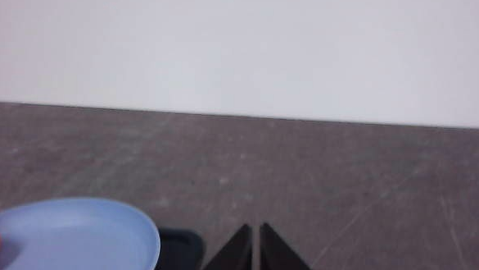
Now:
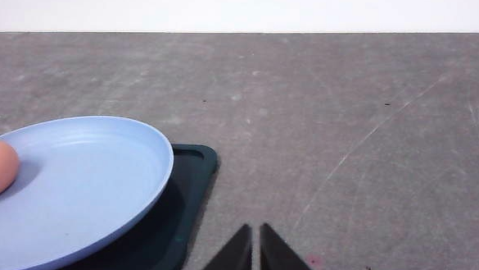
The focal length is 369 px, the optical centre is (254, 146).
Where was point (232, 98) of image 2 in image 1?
[220, 181]
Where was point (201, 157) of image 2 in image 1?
[188, 244]
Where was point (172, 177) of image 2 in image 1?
[158, 265]
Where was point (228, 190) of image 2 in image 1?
out of view
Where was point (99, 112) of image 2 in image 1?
[89, 191]
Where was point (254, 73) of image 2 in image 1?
[241, 156]
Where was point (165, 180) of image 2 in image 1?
[153, 268]
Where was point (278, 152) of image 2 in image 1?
hidden
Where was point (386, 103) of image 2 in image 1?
[365, 194]
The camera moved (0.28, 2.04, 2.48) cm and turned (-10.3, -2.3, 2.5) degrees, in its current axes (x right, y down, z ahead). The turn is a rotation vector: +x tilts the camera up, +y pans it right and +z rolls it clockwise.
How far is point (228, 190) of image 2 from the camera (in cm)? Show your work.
Same point in image 1: out of view, so can't triangulate
Depth ≈ 32.6 cm
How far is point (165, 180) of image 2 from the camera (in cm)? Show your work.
Same point in image 1: (153, 268)
Lens distortion: small
Corrected for the turn = (153, 268) rotated by (10.3, 2.3, -2.5) degrees = (176, 201)
Disparity in y = 201 − 180 = 21 px
Pixels from centre = 201 − 146 = 55 px
Depth = (focal length × move down − pixels from centre × move ahead) / disparity = (369 × 2.04 − 55 × 2.48) / 21 = (752.76 − 136.4) / 21 = 616.36 / 21 = 29.4 cm
